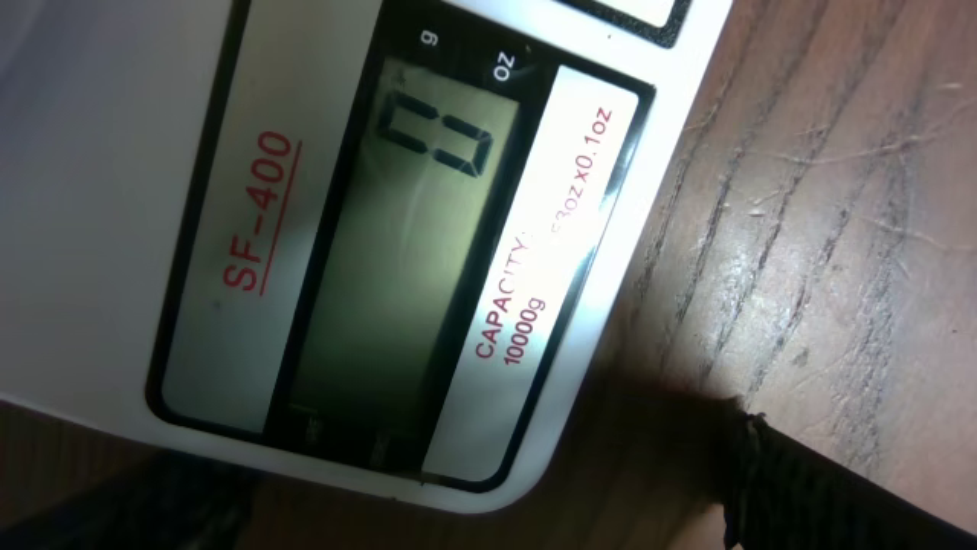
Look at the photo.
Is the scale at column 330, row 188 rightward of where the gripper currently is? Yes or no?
no

